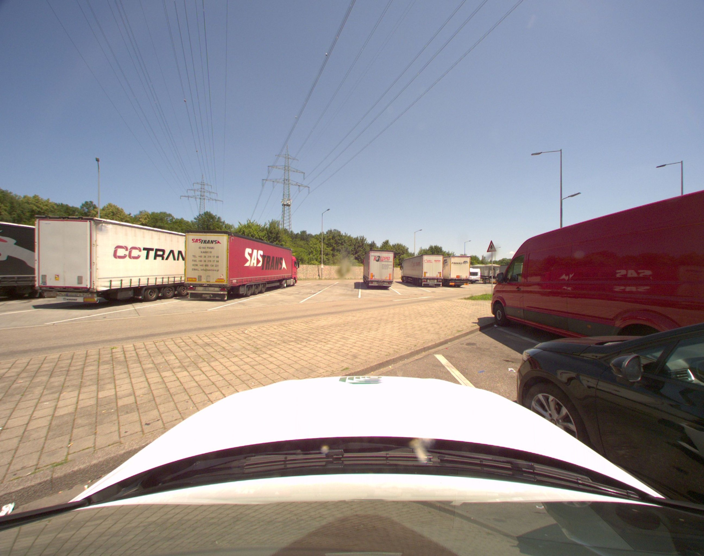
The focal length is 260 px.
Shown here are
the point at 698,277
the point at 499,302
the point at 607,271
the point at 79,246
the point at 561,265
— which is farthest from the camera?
the point at 79,246

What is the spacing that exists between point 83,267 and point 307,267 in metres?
35.8

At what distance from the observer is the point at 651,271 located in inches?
141

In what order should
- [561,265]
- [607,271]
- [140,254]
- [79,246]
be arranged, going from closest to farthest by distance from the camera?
[607,271]
[561,265]
[79,246]
[140,254]

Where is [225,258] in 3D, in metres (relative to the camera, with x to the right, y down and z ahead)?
(-7.32, -1.00, 14.69)

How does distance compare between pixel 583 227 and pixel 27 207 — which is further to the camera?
pixel 27 207

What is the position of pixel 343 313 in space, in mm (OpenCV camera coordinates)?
(-520, 1469, 10570)

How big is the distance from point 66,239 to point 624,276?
59.8ft

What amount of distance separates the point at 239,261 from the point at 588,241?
16.4m

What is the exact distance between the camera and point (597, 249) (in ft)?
14.8

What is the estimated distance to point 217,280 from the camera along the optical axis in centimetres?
1709

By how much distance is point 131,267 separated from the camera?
13284 mm

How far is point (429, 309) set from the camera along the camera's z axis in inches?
428

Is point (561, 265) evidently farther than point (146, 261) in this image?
No

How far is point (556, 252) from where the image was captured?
18.2ft

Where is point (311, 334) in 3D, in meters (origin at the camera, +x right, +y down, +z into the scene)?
(-1.11, 1.39, 6.40)

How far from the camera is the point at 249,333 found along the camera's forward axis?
21.0 ft

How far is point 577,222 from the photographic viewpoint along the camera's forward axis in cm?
491

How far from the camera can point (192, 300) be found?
15725 mm

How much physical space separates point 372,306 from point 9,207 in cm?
11386

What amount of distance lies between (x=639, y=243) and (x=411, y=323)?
509 cm

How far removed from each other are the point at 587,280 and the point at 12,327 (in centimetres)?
1559

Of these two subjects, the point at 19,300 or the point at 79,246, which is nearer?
the point at 79,246
